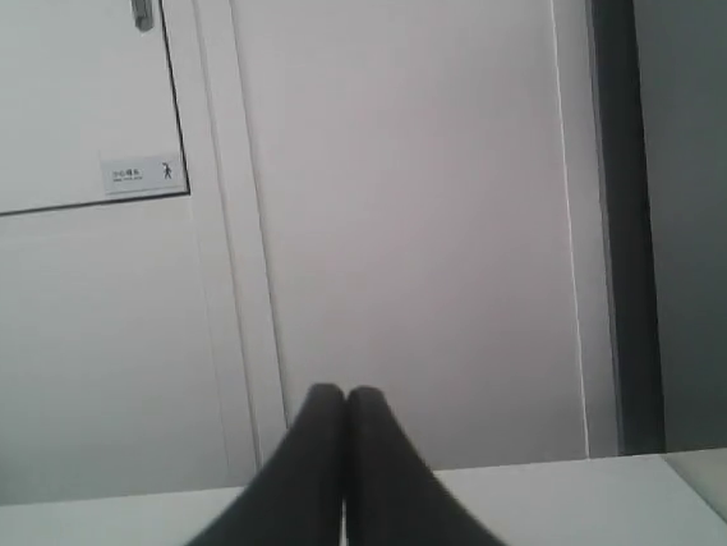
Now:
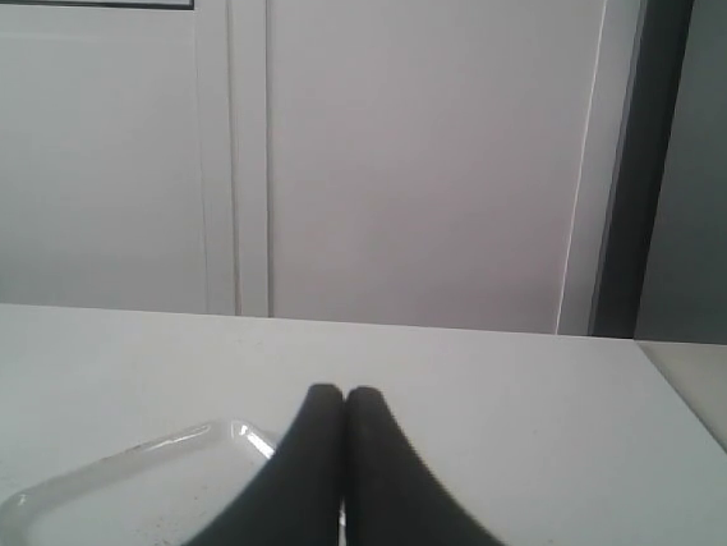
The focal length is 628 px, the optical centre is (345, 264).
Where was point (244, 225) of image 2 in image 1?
[258, 386]
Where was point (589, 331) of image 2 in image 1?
[621, 445]
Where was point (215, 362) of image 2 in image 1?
out of view
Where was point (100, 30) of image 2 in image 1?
[105, 225]
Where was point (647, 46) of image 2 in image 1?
[609, 167]
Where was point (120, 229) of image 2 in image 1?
[137, 408]
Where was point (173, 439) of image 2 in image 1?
out of view
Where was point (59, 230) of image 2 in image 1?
[78, 418]
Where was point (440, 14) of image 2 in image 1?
[413, 166]
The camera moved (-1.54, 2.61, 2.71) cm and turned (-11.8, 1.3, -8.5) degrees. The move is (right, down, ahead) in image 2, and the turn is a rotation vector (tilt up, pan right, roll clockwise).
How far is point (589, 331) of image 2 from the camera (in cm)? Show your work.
Match in image 1: (621, 445)
Lens distortion: small
With the camera's turn undone = (621, 445) rotated by (11.8, -1.3, 8.5) degrees = (574, 346)
Parallax in x = 574 − 589 = -15 px
Pixels from centre = 574 − 345 = 229 px
Depth = (focal length × move right − pixels from centre × move ahead) ÷ parallax = (628 × (-1.54) − 229 × 2.71) ÷ (-15) = (-967.12 − 620.59) ÷ (-15) = -1587.71 ÷ (-15) = 105.8 cm
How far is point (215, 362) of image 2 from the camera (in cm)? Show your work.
Match in image 1: out of view, so can't triangulate
Depth ≈ 65.8 cm
